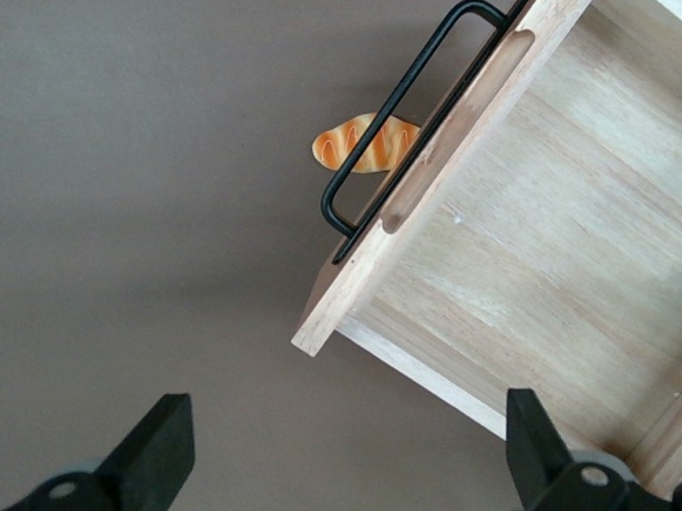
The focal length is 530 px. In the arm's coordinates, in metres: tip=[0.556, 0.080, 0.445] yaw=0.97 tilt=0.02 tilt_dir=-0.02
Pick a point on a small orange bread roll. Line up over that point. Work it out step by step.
Small orange bread roll: pixel (396, 138)
Spot straight below the gripper: (360, 255)
Offset right in the picture: about 0.030 m
Offset up in the picture: about 0.048 m
Picture right, in the arm's axes = (cos(yaw), sin(yaw)) = (cos(0.97), sin(0.97)) = (0.565, 0.825)
Picture up, in the arm's axes = (-sin(yaw), cos(yaw)) = (-0.825, 0.565)
Move = offset right * picture right + offset up * picture up = 0.030 * (0.565, 0.825) + 0.048 * (-0.825, 0.565) = (-0.023, 0.052) m
Target = tip + move = (0.556, 0.080) + (-0.023, 0.052) = (0.533, 0.132) m
Length of the move = sqrt((-0.023)^2 + 0.052^2) = 0.057 m
Already lined up (within 0.02 m)? 0.057 >= 0.02, so no
